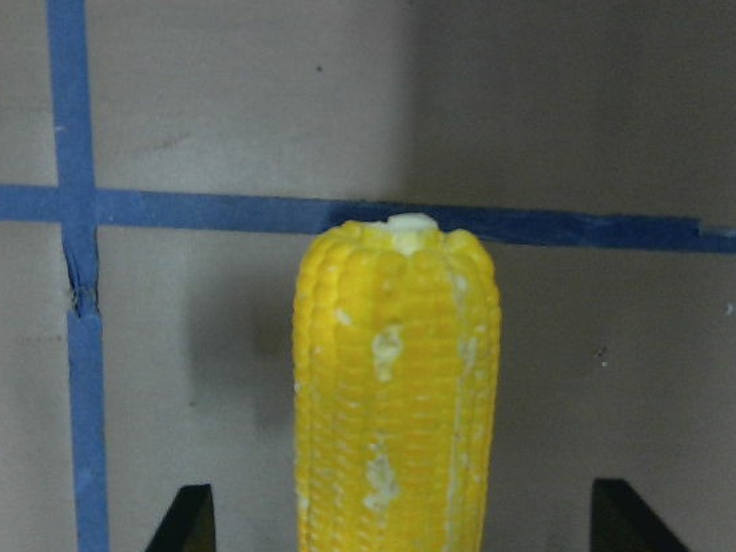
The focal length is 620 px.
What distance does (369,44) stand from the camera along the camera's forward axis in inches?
6.34

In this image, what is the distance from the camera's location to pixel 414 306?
13.3 centimetres

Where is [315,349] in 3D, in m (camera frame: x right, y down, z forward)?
(-0.012, 0.017, 0.140)

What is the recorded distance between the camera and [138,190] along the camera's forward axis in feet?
0.547

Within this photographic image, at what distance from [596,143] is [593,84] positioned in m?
0.016

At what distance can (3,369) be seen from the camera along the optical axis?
177 mm

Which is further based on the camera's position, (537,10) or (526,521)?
(526,521)

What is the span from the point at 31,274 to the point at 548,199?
14.6cm

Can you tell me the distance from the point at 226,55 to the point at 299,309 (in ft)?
0.229

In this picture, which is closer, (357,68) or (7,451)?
(357,68)

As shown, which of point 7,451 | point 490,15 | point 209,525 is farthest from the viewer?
point 7,451

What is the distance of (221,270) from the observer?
174mm

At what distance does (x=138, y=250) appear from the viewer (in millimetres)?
171

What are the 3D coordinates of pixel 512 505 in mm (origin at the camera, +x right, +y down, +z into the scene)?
(46, 73, 197)

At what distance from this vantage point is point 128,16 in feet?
0.512

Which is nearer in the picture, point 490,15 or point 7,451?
point 490,15

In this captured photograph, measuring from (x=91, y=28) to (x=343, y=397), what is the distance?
0.372 ft

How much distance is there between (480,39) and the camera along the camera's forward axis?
6.39 inches

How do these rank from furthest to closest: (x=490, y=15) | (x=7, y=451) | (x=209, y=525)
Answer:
(x=7, y=451)
(x=490, y=15)
(x=209, y=525)

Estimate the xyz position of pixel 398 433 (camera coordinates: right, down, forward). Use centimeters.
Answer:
(0.7, 3.5, 13.8)

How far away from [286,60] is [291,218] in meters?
0.042

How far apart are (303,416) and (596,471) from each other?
0.337 feet

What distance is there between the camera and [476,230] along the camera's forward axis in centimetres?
17.5
